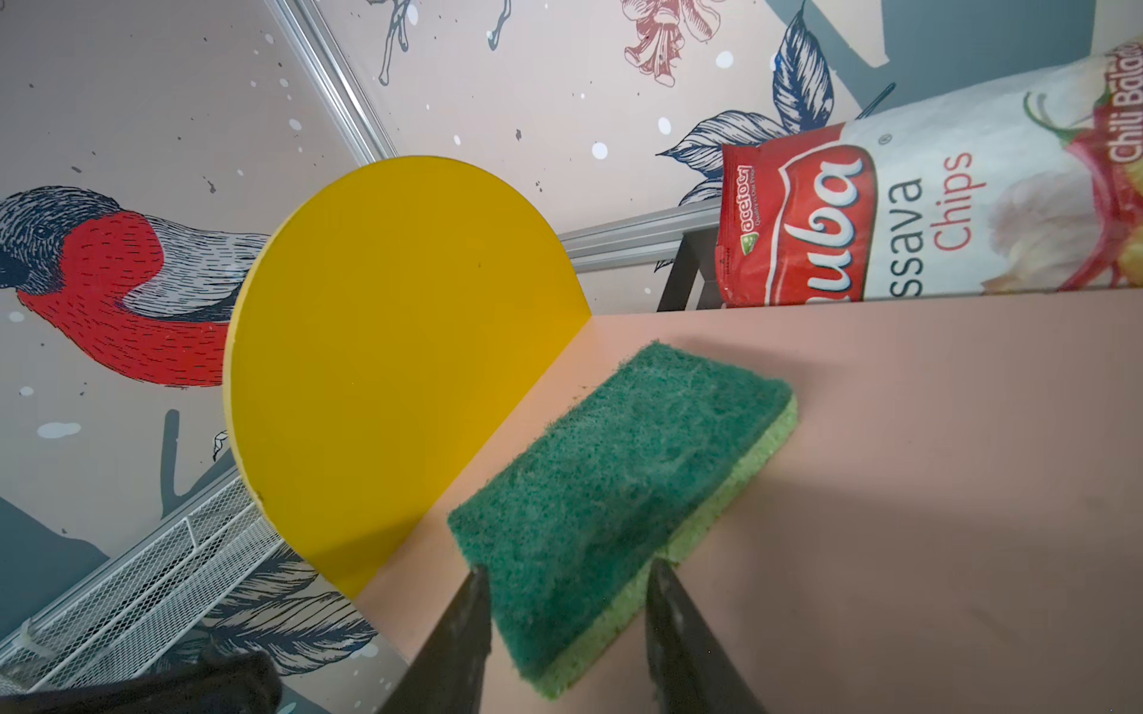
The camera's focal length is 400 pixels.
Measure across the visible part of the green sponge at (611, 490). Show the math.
Actual span ≈ 6.9 cm
Edge pixels: (546, 431), (684, 557)
Span in the image = √((684 − 546)² + (557 − 431)²) = 187 px
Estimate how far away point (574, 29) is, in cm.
34.8
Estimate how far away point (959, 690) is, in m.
0.080
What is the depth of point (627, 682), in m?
0.103
